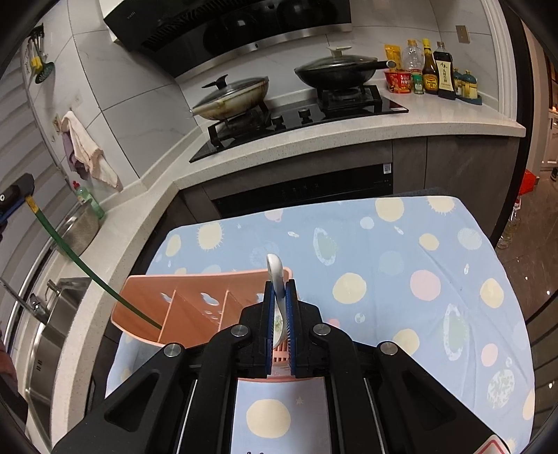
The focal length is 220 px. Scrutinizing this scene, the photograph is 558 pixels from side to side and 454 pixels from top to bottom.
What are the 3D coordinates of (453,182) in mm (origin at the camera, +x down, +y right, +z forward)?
(-178, 592, 549)

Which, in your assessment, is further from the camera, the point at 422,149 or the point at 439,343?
the point at 422,149

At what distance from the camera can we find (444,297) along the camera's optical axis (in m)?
0.211

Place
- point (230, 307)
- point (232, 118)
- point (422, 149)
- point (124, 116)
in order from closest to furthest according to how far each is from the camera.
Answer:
point (230, 307) → point (422, 149) → point (124, 116) → point (232, 118)

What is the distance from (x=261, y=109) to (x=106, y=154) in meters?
0.628

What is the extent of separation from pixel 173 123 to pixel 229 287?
3.217 feet

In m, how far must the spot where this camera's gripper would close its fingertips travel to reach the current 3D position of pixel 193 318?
0.130

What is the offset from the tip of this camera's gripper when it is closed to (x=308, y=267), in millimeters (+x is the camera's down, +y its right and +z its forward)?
(12, 41, 188)

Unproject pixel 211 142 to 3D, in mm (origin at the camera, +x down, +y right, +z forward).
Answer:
(-359, -268, 757)

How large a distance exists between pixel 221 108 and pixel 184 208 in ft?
1.209

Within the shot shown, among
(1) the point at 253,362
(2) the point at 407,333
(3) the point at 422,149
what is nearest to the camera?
(1) the point at 253,362

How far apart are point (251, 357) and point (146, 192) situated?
0.772 metres

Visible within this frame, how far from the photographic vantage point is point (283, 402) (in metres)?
0.190

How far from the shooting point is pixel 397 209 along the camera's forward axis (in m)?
0.327

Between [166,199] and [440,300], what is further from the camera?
[166,199]

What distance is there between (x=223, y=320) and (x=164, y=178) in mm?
687

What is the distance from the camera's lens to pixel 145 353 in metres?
0.268

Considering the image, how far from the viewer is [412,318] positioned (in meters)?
0.212

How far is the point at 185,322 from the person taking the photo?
191 mm

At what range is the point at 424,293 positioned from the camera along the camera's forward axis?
0.227m

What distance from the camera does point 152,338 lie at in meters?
0.194

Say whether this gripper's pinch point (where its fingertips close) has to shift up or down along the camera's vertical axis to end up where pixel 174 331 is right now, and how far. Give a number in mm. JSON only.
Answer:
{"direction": "down", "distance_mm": 55}

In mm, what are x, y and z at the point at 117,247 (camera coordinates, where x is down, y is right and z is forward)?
(32, -425, 446)

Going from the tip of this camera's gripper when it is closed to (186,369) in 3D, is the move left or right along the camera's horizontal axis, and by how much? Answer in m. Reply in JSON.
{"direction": "left", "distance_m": 0.033}

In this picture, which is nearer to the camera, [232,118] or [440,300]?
[440,300]

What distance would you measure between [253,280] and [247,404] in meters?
0.171

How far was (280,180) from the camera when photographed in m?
0.621
